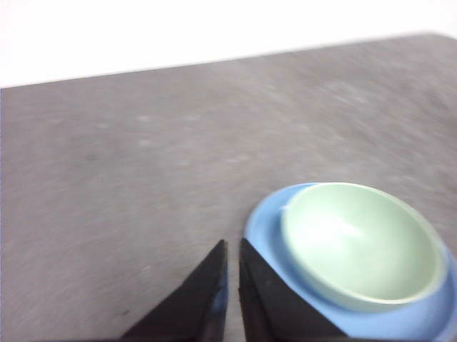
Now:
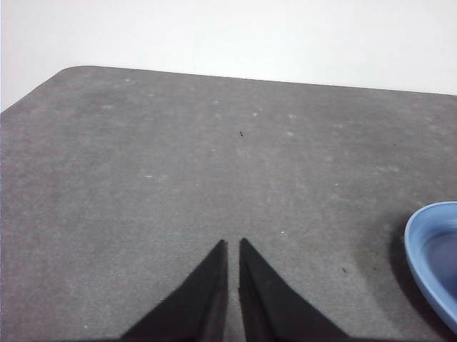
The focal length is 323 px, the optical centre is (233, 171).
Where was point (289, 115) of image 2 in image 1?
[141, 118]
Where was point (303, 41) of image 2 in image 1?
[136, 27]
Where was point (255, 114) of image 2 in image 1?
[105, 125]
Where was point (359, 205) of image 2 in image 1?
[216, 210]
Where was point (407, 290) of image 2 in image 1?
hidden
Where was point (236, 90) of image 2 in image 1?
[78, 96]
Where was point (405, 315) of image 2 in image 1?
hidden
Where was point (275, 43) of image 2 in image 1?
[107, 35]
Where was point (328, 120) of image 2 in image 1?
[181, 114]
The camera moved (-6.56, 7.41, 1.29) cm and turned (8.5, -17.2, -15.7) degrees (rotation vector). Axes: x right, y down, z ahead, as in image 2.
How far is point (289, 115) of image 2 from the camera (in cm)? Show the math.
Match in image 1: (141, 118)
Lens distortion: small
Without the rotation = (141, 118) rotated by (-8.5, 17.2, 15.7) degrees = (250, 158)
Disparity in y = 158 - 115 = 43 px
Pixels from centre = 158 - 171 = -13 px
Depth = (focal length × move down - pixels from centre × move ahead) / disparity = (323 × 7.41 - (-13) × 1.29) / 43 = (2393.43 - (-16.77)) / 43 = 2410.2 / 43 = 56.1 cm
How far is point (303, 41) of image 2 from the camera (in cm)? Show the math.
Match in image 1: (136, 27)
Lens distortion: small
Without the rotation = (136, 27) rotated by (-8.5, 17.2, 15.7) degrees = (270, 78)
Disparity in y = 78 - 41 = 37 px
Pixels from centre = 78 - 171 = -93 px
Depth = (focal length × move down - pixels from centre × move ahead) / disparity = (323 × 7.41 - (-93) × 1.29) / 37 = (2393.43 - (-119.97)) / 37 = 2513.4 / 37 = 67.9 cm
